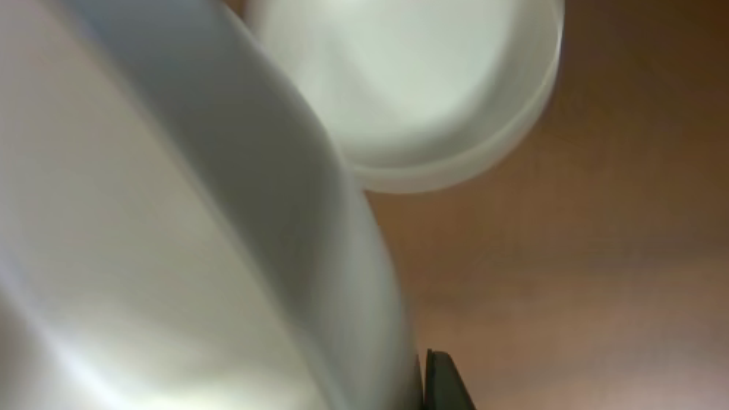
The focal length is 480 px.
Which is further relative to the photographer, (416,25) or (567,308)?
(416,25)

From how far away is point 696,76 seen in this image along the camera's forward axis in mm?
314

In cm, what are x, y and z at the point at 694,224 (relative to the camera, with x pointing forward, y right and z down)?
(30.1, 22.1, 1.3)

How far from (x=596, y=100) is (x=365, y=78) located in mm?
170

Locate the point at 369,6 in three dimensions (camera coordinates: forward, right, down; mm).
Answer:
(371, 5, -155)

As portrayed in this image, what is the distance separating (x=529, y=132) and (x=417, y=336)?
0.164 meters

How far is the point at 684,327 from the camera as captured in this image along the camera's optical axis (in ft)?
0.966

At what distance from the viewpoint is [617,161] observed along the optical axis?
317mm

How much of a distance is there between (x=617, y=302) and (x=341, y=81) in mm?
253

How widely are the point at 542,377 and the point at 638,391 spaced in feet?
0.201

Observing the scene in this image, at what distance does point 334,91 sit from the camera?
0.367m

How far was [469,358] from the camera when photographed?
0.321 meters

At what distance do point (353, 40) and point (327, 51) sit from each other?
2.3 cm

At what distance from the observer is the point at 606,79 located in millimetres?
326

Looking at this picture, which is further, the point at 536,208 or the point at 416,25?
the point at 416,25

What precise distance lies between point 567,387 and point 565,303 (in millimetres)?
55

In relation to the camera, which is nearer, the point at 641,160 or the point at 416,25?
the point at 641,160

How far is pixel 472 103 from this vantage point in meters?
0.344

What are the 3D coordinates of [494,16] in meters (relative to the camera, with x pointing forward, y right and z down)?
(0.348, 0.097, -0.141)

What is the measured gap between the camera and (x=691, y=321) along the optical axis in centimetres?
29.4

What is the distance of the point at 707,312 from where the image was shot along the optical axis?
0.292 m
